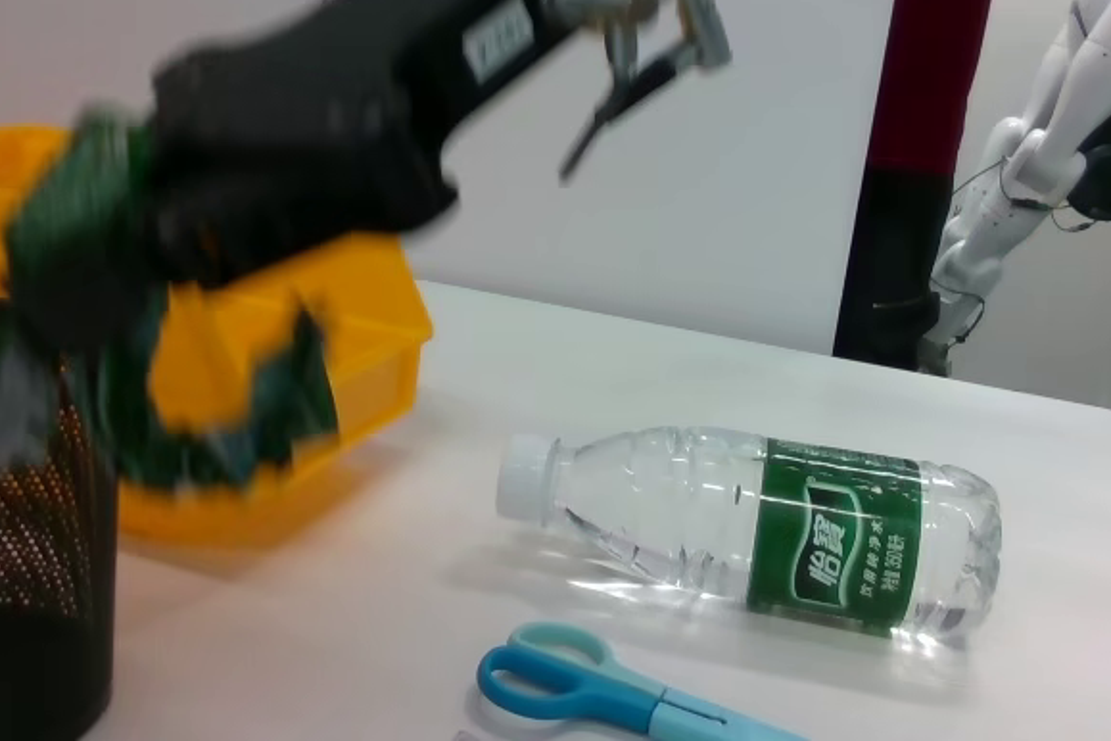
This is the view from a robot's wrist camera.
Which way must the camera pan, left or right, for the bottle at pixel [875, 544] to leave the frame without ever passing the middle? left
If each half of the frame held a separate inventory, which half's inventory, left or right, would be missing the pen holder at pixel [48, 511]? right
